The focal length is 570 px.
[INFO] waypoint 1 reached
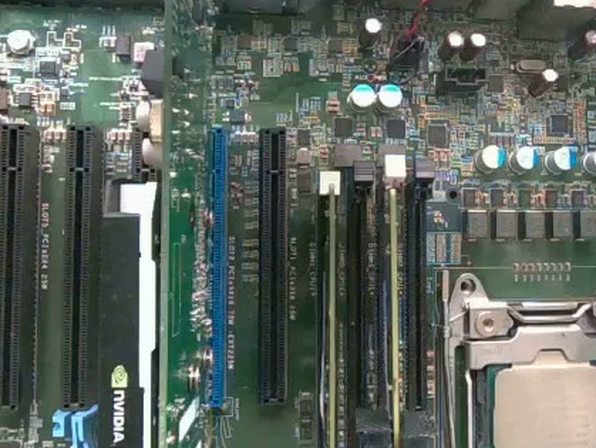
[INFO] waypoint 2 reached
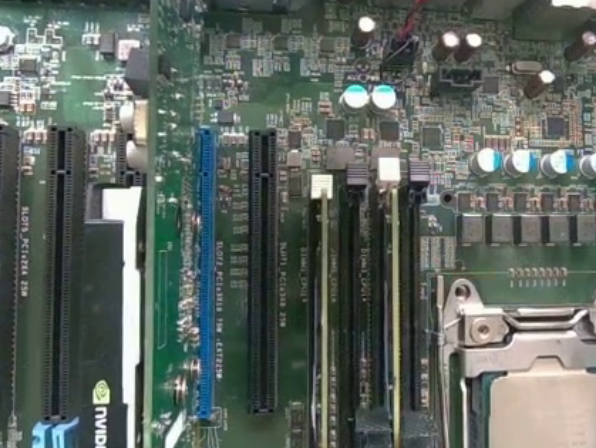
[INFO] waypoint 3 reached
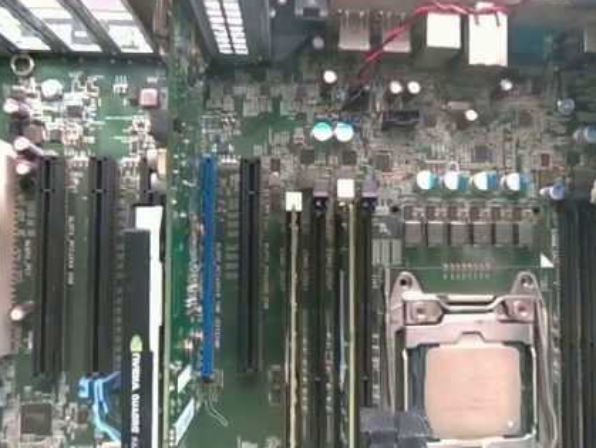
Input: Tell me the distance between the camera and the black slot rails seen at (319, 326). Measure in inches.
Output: 9.6
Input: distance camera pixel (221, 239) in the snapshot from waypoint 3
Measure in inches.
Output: 9.7
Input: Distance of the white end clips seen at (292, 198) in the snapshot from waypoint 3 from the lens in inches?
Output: 9.0
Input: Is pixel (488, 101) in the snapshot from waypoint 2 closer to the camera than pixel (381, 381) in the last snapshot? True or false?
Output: True.
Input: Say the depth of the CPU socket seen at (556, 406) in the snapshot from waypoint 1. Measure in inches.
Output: 7.3
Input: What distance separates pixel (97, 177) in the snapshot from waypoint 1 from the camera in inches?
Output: 7.5
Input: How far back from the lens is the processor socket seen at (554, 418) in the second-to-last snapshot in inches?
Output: 7.1
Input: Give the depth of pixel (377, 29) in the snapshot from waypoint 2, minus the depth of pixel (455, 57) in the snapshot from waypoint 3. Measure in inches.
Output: -1.7
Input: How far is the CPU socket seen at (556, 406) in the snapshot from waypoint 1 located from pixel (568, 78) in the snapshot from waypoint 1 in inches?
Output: 4.6
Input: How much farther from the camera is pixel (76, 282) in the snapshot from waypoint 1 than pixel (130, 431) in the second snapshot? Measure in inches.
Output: 2.9
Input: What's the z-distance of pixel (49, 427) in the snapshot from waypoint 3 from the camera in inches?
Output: 9.5
